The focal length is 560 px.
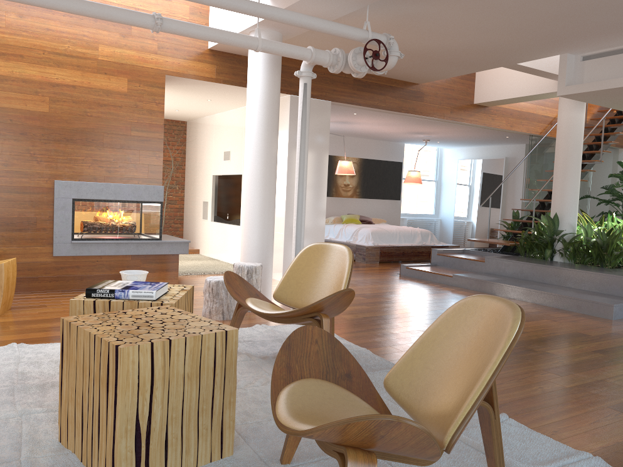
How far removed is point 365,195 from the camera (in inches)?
470

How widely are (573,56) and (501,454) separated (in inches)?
209

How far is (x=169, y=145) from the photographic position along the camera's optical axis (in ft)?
31.5

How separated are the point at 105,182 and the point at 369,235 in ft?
16.6

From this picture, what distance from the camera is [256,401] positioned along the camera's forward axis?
283 centimetres

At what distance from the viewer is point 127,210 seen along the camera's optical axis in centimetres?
578

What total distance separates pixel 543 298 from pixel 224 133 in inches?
196

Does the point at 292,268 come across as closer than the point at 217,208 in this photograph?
Yes

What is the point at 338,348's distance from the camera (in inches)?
87.3

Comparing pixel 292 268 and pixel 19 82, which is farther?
pixel 19 82

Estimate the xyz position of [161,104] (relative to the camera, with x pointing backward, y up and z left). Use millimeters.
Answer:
(-5885, 1364, 1586)

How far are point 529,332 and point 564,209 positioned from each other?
10.1ft

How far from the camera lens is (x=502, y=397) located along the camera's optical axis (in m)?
3.08

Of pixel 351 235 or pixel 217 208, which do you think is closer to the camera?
pixel 217 208

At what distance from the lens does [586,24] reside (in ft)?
16.2

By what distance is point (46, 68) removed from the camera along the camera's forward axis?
5279 millimetres

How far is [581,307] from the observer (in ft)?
18.6

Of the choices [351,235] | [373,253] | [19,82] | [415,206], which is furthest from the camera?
[415,206]

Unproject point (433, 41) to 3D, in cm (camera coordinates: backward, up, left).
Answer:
(-569, 197, -125)

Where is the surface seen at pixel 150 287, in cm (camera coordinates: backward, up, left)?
(-277, -27, 80)

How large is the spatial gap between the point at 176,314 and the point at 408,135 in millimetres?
9178

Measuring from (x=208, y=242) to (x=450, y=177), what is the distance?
6669mm

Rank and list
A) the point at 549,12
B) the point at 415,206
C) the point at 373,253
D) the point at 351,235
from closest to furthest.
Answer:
1. the point at 549,12
2. the point at 373,253
3. the point at 351,235
4. the point at 415,206
